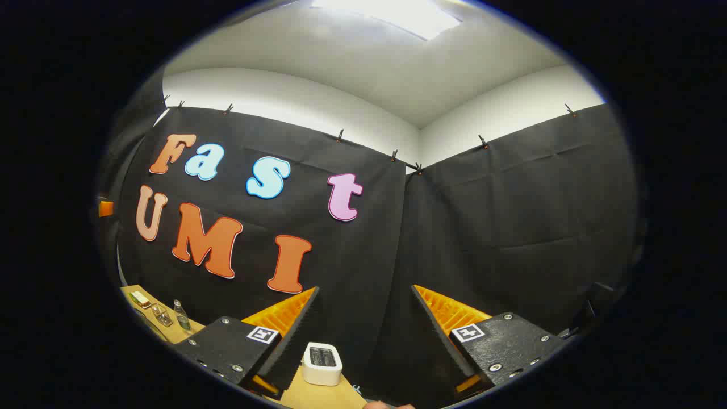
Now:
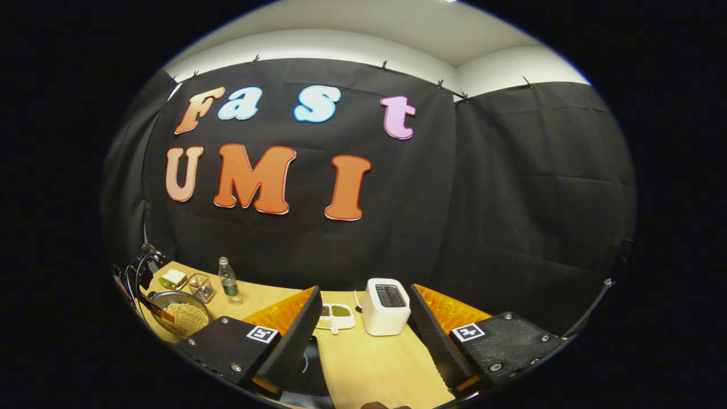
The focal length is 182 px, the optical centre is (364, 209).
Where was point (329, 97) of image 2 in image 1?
[279, 172]
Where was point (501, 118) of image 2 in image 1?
[449, 191]
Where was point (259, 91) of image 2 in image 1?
[221, 151]
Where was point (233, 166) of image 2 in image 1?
[189, 226]
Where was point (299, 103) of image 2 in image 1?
[252, 175]
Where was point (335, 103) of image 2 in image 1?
[284, 179]
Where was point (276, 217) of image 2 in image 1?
[224, 280]
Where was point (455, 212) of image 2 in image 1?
[398, 288]
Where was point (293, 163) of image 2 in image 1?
[239, 236]
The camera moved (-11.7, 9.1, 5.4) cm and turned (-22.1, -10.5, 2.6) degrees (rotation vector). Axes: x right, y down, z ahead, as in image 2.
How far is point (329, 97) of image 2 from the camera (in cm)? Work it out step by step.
Match in image 1: (279, 172)
Lens distortion: too large to triangulate
Estimated depth ≈ 66.4 cm
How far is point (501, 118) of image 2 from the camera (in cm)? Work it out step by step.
Match in image 1: (449, 191)
Lens distortion: too large to triangulate
Estimated depth ≈ 57.6 cm
